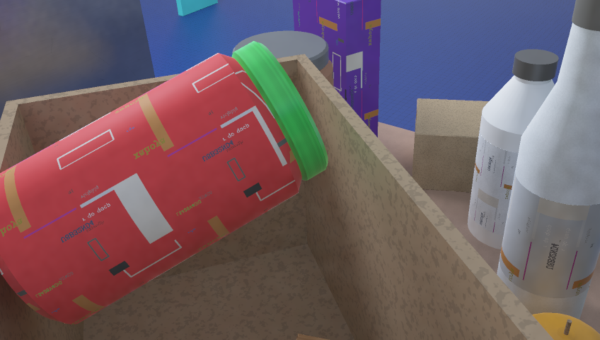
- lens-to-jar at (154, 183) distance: 24.2 cm
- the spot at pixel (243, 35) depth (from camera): 289.4 cm
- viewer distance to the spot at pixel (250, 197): 25.9 cm
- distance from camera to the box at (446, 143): 52.6 cm
